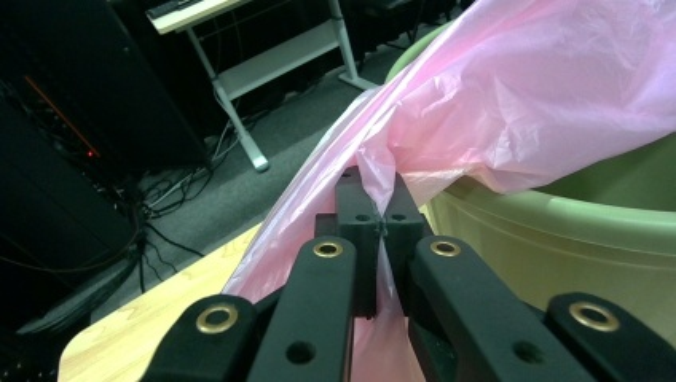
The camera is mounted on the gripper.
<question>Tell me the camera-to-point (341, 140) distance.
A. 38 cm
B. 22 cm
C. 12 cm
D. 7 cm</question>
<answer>C</answer>
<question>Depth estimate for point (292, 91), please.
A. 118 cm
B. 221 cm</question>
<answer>B</answer>
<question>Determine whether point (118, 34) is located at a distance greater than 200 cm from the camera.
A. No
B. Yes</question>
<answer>A</answer>
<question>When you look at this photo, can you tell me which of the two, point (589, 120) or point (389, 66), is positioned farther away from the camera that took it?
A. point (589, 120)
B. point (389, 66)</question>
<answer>B</answer>
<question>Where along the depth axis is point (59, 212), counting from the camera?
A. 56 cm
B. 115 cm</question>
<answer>B</answer>
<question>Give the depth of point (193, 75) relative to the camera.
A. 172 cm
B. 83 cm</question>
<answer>A</answer>
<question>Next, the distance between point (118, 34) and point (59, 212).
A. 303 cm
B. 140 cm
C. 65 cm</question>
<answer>C</answer>
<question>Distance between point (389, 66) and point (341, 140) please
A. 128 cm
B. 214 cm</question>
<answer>B</answer>
